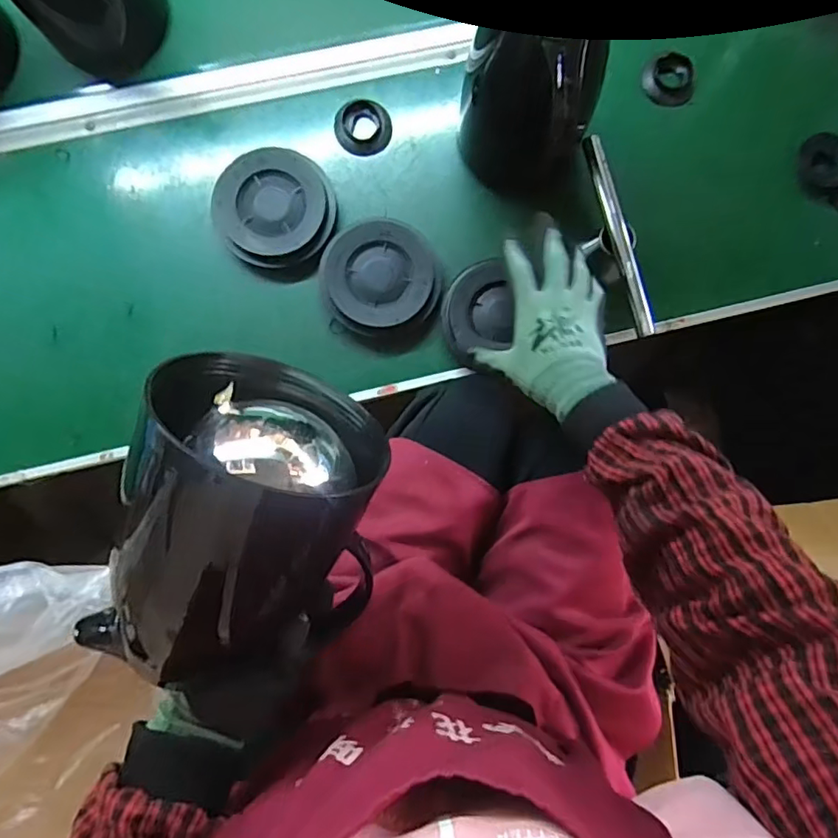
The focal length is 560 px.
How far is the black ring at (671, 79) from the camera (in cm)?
60.4
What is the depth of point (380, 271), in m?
0.558
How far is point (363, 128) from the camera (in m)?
0.588
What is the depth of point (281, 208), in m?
0.555
